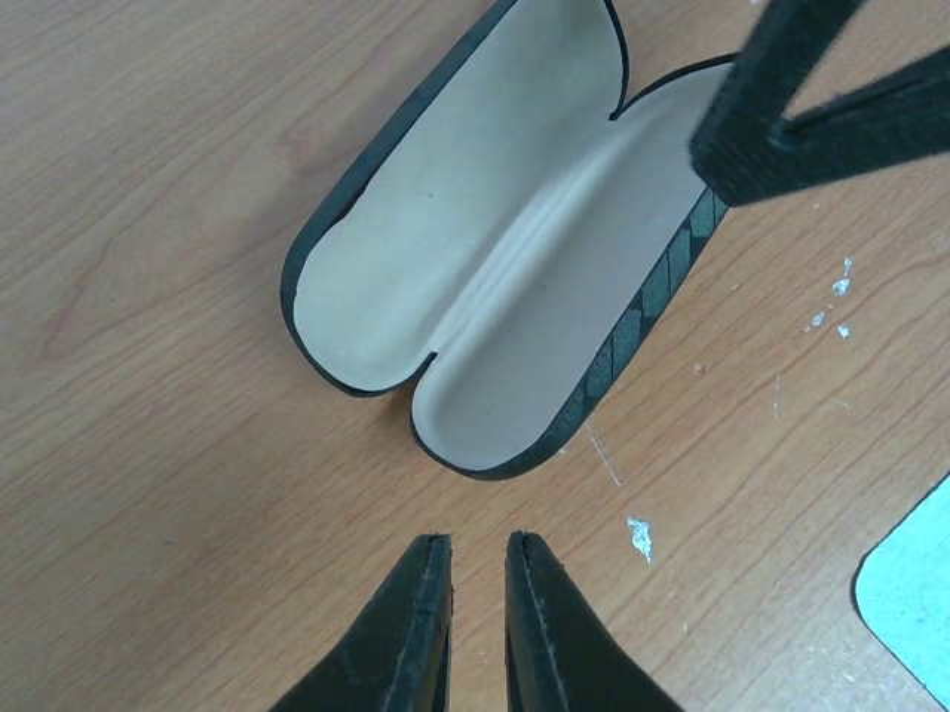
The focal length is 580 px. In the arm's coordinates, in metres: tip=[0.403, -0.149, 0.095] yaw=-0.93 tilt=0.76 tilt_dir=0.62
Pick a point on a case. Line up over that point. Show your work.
Case: at (493, 260)
Spot straight below the gripper: (473, 564)
Offset right in the picture ≈ 0.007 m
Offset up in the picture ≈ 0.097 m
Picture right, in the arm's axes = (cos(yaw), sin(yaw)) = (cos(-0.93), sin(-0.93)) = (0.598, -0.802)
Picture up, in the arm's axes = (-sin(yaw), cos(yaw)) = (0.802, 0.598)
Move = offset right × picture right + offset up × picture up = 0.007 × (0.598, -0.802) + 0.097 × (0.802, 0.598) = (0.082, 0.052) m
New position = tip + move = (0.403, -0.149) + (0.082, 0.052) = (0.485, -0.097) m
Length of the move = √(0.082² + 0.052²) = 0.097 m
Lined up before the move (within 0.02 m)? 0.097 ≥ 0.02, so no
